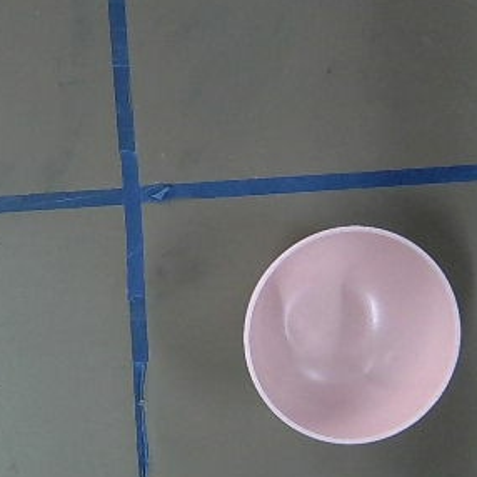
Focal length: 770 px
Prompt: open gripper how much for the bowl seen at <354, 314>? No need to be exact.
Response: about 0.12 m

